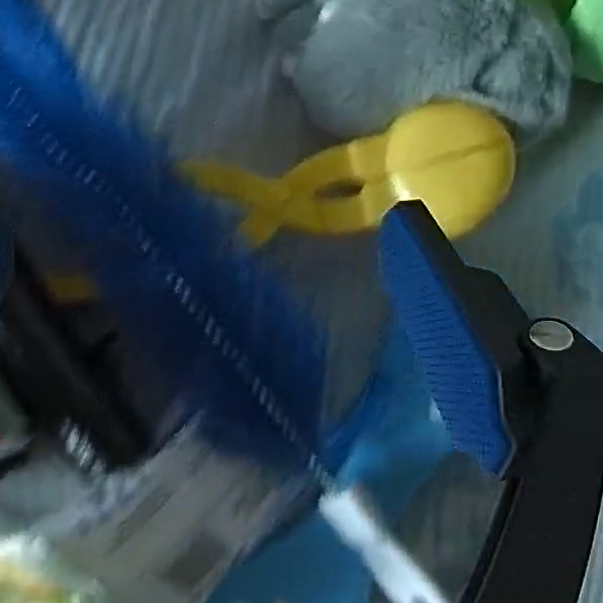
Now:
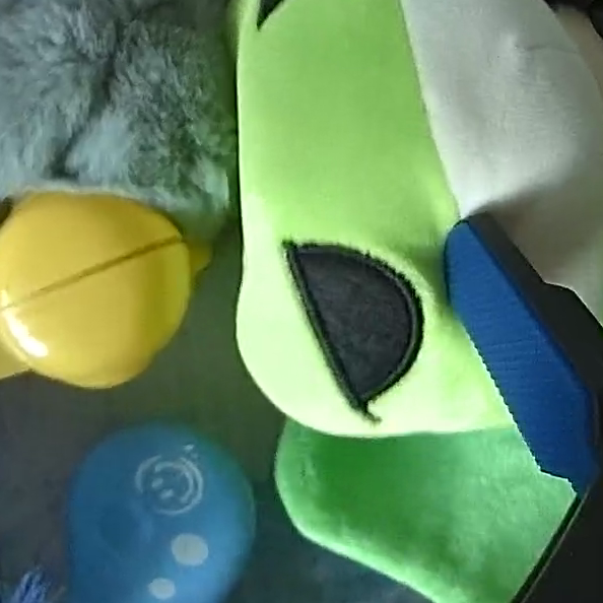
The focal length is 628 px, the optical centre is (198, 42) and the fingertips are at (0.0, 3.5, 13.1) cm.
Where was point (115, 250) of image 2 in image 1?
[484, 140]
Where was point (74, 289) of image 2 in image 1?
[463, 162]
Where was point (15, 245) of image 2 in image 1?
[417, 129]
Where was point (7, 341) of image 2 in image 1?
[391, 196]
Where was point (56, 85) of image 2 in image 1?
[489, 25]
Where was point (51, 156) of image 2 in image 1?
[477, 70]
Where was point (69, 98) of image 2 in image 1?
[496, 35]
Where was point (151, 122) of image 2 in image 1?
[534, 59]
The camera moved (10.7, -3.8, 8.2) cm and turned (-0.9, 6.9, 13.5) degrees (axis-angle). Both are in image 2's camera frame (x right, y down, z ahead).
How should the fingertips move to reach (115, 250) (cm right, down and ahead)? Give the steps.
In image 1: (484, 140)
Lens distortion: too large to triangulate
Depth ≈ 14.1 cm
Right of the camera ≈ -1.9 cm
Down from the camera ≈ 4.9 cm
Offset = (right, down, depth) − fingertips = (-1.9, 4.9, 14.1) − (0.0, 3.5, 13.1) = (-1.9, 1.4, 1.0) cm
Between the fingers? maybe
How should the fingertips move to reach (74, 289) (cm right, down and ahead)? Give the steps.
In image 1: (463, 162)
Lens distortion: too large to triangulate
Depth ≈ 13.9 cm
Right of the camera ≈ -2.9 cm
Down from the camera ≈ 5.9 cm
Offset = (right, down, depth) − fingertips = (-2.9, 5.9, 13.9) − (0.0, 3.5, 13.1) = (-2.9, 2.4, 0.8) cm
Between the fingers? no
